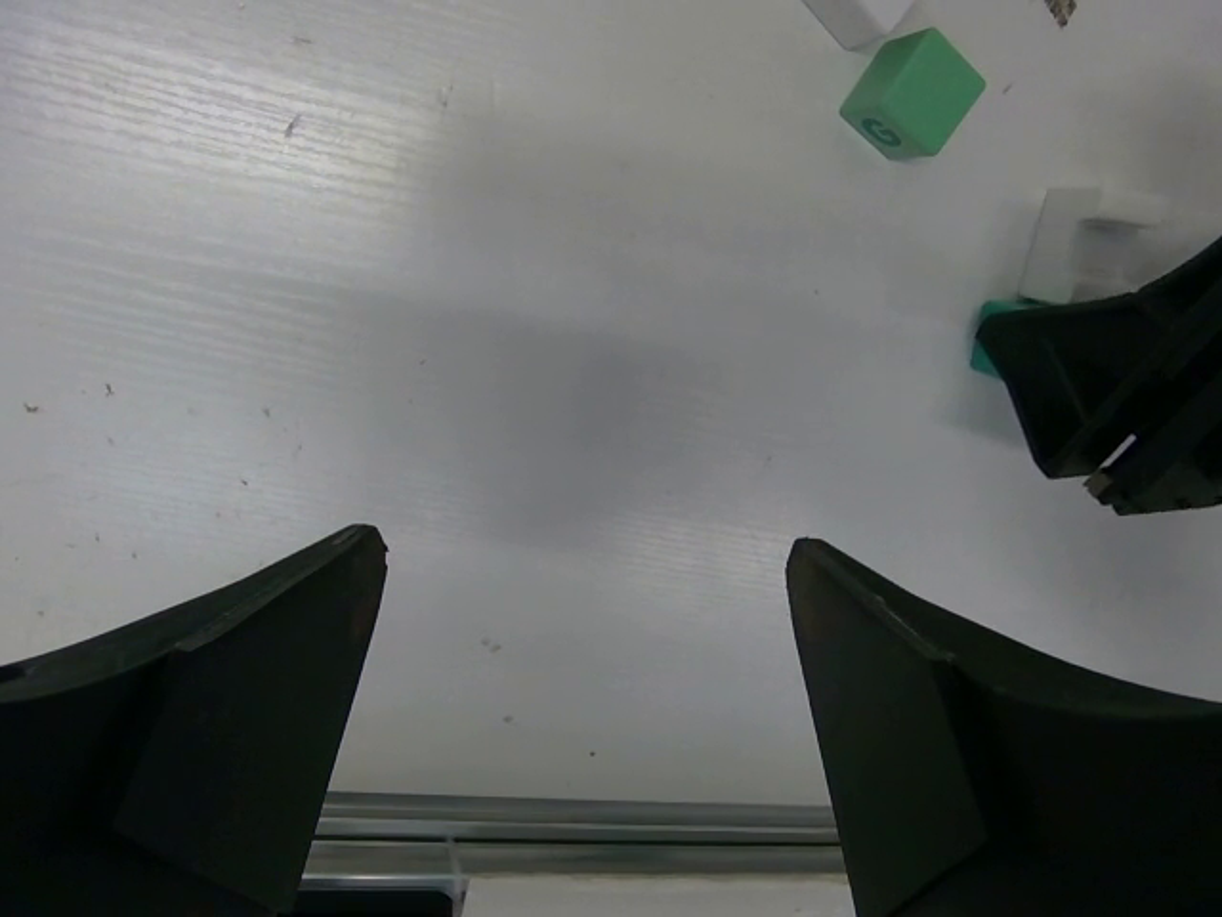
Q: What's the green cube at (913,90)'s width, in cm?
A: Approx. 3.8 cm.
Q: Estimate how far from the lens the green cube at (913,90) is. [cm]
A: Approx. 24.9 cm.
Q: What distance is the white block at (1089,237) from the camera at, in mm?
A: Approx. 312 mm.
